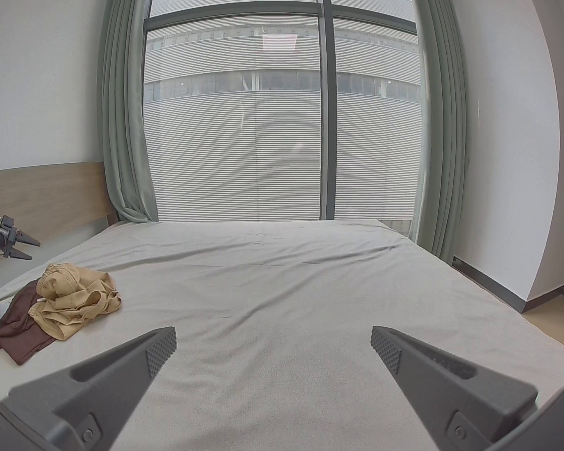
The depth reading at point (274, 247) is 1005 mm.
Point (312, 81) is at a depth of 1385 mm.
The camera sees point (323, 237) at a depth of 1145 mm.
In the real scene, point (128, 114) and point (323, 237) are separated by 1531 mm, point to point.
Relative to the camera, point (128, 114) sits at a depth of 1160 mm.
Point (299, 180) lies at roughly 1572 mm from the camera.
